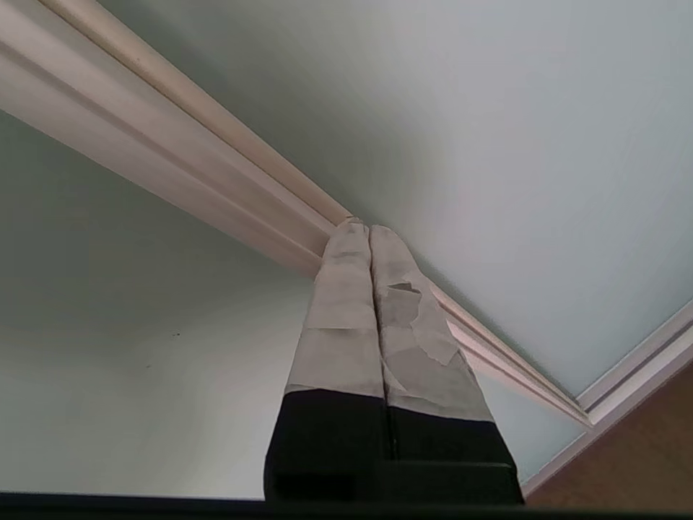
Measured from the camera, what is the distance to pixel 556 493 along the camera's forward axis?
0.817 metres

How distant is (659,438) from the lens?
79.1 centimetres

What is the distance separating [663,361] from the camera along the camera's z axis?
0.786 meters

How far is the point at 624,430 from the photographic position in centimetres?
81.5

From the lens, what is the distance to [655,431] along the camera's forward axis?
0.798 metres

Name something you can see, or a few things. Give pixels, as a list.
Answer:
- silver frame strip [183, 144]

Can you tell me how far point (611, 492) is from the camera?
0.789 m
